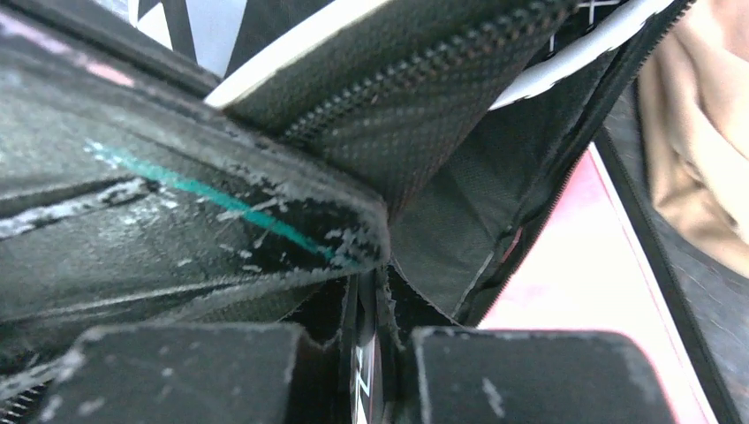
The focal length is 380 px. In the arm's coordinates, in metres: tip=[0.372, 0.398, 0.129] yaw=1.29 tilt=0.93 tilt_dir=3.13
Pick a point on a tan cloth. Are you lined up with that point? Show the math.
Tan cloth: pixel (695, 71)
Spot straight below the gripper: (368, 256)
Error right in the image ≈ 0.131 m
Error up in the image ≈ 0.080 m
Image right, in the arm's axes = (cos(yaw), sin(yaw)) = (cos(1.29), sin(1.29)) = (0.277, 0.961)
Image up, in the arm's axes = (-sin(yaw), cos(yaw)) = (-0.961, 0.277)
Move = error right × image right + error up × image up = 0.131 × (0.277, 0.961) + 0.080 × (-0.961, 0.277) = (-0.041, 0.148) m
New position = tip + move = (0.372, 0.398) + (-0.041, 0.148) = (0.331, 0.546) m
Length of the move = √((-0.041)² + 0.148²) = 0.154 m
Lined up (within 0.02 m)? 0.154 ≥ 0.02, so no
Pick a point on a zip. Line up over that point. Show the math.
Zip: pixel (367, 88)
Spot straight below the gripper: (368, 256)
Error right in the image ≈ 0.034 m
Error up in the image ≈ 0.033 m
Image right, in the arm's axes = (cos(yaw), sin(yaw)) = (cos(1.29), sin(1.29)) = (0.277, 0.961)
Image up, in the arm's axes = (-sin(yaw), cos(yaw)) = (-0.961, 0.277)
Move = error right × image right + error up × image up = 0.034 × (0.277, 0.961) + 0.033 × (-0.961, 0.277) = (-0.022, 0.042) m
New position = tip + move = (0.372, 0.398) + (-0.022, 0.042) = (0.350, 0.440) m
Length of the move = √((-0.022)² + 0.042²) = 0.047 m
Lined up already (within 0.02 m)? 0.047 ≥ 0.02, so no
